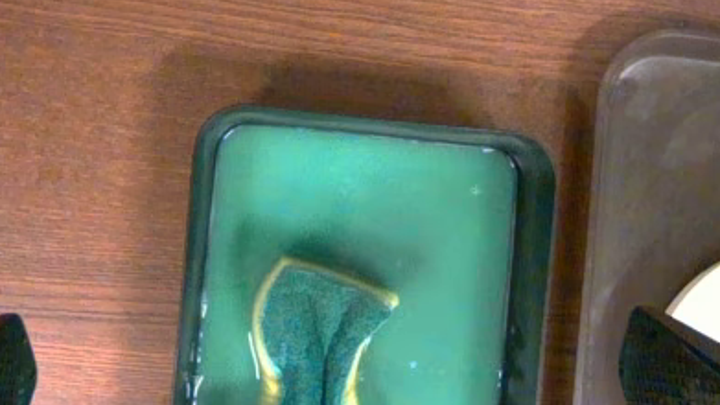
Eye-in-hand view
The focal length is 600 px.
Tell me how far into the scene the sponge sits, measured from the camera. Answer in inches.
12.4
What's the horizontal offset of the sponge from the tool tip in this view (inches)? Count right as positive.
-0.2
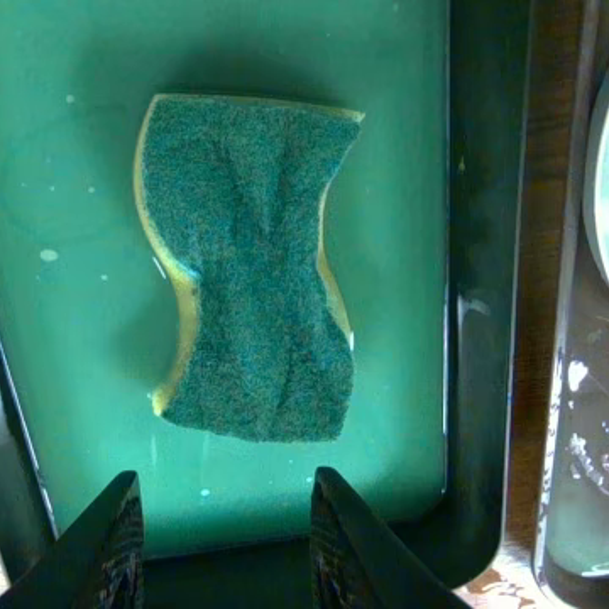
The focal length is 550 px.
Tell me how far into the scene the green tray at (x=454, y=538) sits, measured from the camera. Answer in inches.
9.1
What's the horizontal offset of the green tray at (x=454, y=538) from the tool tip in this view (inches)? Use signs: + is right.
3.7
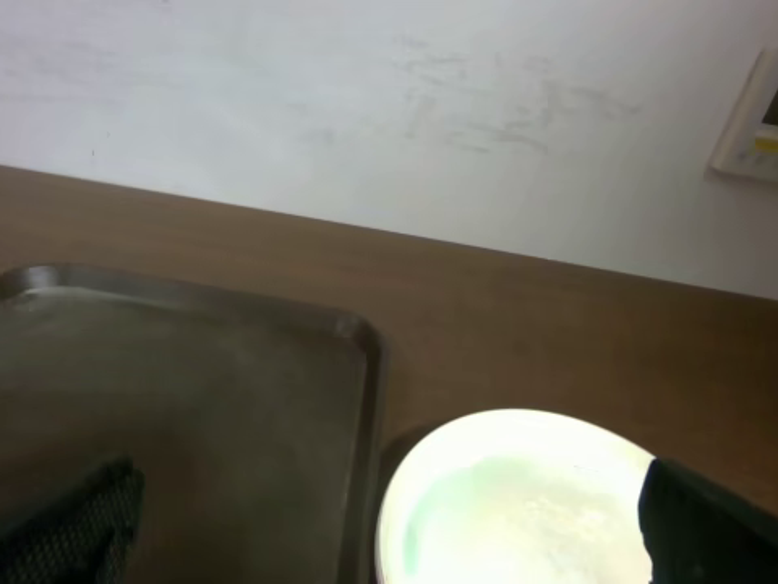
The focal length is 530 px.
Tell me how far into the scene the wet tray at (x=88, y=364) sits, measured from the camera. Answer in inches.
13.8
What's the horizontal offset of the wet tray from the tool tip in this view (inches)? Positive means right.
-8.0
